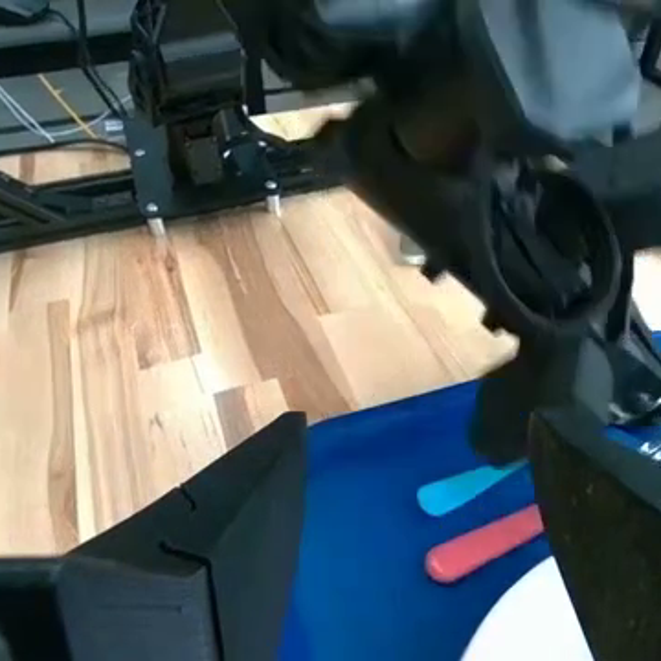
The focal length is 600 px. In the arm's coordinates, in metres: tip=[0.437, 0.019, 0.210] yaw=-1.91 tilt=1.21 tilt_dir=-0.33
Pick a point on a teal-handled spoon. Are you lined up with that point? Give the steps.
Teal-handled spoon: at (470, 487)
Going straight down, the gripper lands: below the image
Offset right in the image ≈ 0.043 m
Offset up in the image ≈ 0.129 m
Image right, in the arm's axes = (cos(yaw), sin(yaw)) = (cos(-1.91), sin(-1.91)) = (-0.333, -0.943)
Image up, in the arm's axes = (-sin(yaw), cos(yaw)) = (0.943, -0.333)
Move = offset right · image right + offset up · image up = 0.043 · (-0.333, -0.943) + 0.129 · (0.943, -0.333) = (0.107, -0.084) m
New position = tip + move = (0.437, 0.019) + (0.107, -0.084) = (0.544, -0.065) m
Distance to move = √(0.107² + (-0.084)²) = 0.136 m
Lined up (within 0.02 m)? 0.136 ≥ 0.02, so no
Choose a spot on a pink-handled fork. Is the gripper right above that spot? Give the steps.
Pink-handled fork: at (485, 540)
Going straight down, the gripper lands: below the image
Offset right in the image ≈ 0.046 m
Offset up in the image ≈ 0.095 m
Image right, in the arm's axes = (cos(yaw), sin(yaw)) = (cos(-1.91), sin(-1.91)) = (-0.333, -0.943)
Image up, in the arm's axes = (-sin(yaw), cos(yaw)) = (0.943, -0.333)
Move = offset right · image right + offset up · image up = 0.046 · (-0.333, -0.943) + 0.095 · (0.943, -0.333) = (0.074, -0.075) m
New position = tip + move = (0.437, 0.019) + (0.074, -0.075) = (0.511, -0.056) m
Distance to move = √(0.074² + (-0.075)²) = 0.105 m
Lined up (within 0.02 m)? 0.105 ≥ 0.02, so no
